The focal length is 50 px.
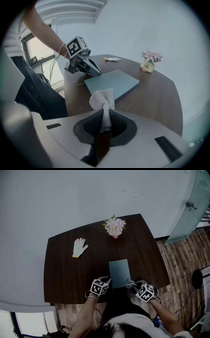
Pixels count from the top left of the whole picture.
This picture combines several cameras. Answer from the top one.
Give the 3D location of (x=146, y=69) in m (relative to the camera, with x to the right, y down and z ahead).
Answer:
(0.345, -0.125, 0.349)

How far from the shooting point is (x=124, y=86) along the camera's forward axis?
0.195m

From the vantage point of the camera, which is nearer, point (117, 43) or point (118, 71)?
point (118, 71)

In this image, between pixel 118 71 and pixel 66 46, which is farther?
pixel 118 71

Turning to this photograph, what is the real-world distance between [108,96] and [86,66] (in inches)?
6.47

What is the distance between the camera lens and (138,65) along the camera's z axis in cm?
48.5

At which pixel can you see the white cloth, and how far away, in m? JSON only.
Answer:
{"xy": [102, 102], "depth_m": 0.125}

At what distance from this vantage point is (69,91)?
7.19 inches

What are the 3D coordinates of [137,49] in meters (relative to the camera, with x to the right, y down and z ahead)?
(0.426, -0.471, 0.509)

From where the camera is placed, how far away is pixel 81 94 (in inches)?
6.88

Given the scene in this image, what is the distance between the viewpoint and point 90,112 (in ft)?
0.282

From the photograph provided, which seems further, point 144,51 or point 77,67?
point 144,51

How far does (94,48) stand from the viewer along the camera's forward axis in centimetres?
122.2

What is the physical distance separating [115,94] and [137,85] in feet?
0.433

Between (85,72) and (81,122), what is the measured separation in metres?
0.261

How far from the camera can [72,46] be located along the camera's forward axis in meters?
0.140

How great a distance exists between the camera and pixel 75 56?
0.535 ft

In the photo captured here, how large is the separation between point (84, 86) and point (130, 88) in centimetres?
18.9
